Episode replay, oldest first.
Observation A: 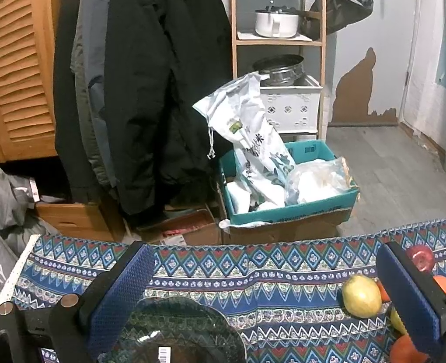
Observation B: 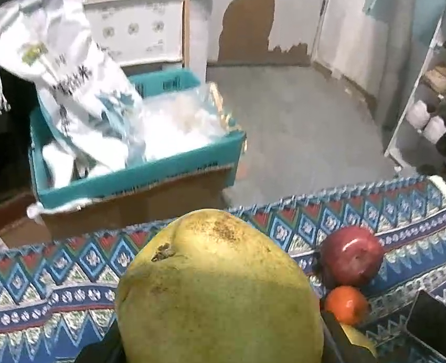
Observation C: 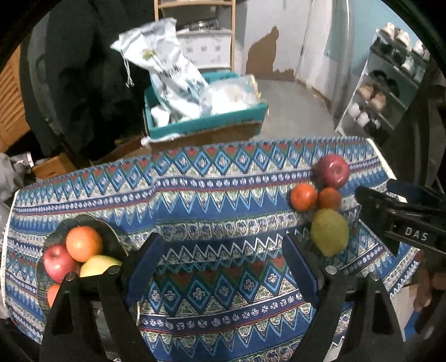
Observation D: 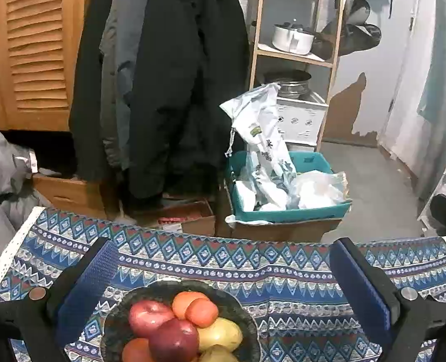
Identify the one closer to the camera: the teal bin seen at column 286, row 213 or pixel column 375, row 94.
the teal bin seen at column 286, row 213
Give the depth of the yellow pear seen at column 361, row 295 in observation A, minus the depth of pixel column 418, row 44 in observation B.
-0.782 meters
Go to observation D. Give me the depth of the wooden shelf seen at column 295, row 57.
0.751 meters
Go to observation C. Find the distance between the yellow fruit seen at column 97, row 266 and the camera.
0.159 meters
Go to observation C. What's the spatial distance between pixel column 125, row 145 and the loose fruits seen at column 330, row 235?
0.750 meters
